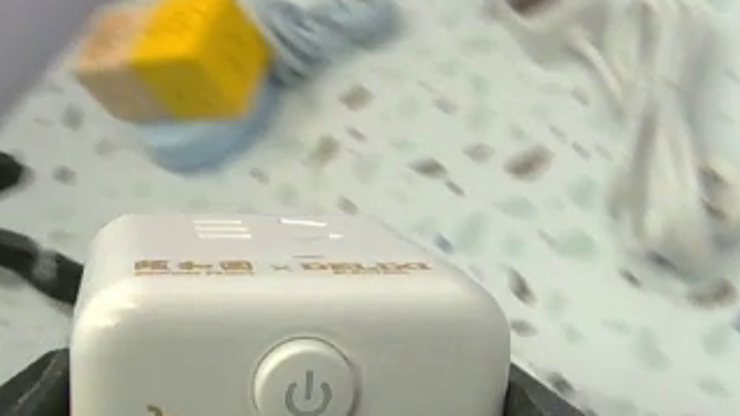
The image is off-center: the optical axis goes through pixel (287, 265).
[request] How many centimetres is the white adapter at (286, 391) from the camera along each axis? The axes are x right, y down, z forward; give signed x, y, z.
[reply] (0.0, 1.5, 11.1)
